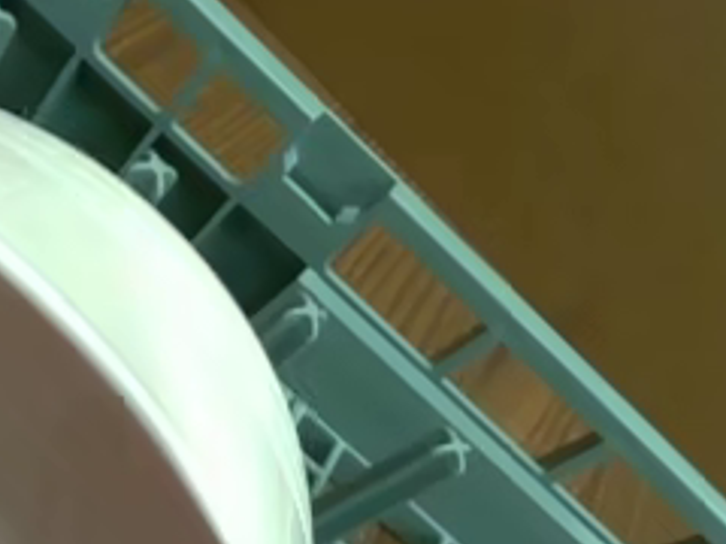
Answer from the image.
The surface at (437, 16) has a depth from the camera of 42.7 centimetres.
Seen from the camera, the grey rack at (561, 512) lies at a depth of 30.7 centimetres.
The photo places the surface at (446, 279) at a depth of 28.3 centimetres.
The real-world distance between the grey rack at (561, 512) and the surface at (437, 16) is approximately 22.1 centimetres.
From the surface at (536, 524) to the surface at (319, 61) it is 24.3 centimetres.
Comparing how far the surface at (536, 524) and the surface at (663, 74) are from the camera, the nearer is the surface at (536, 524).
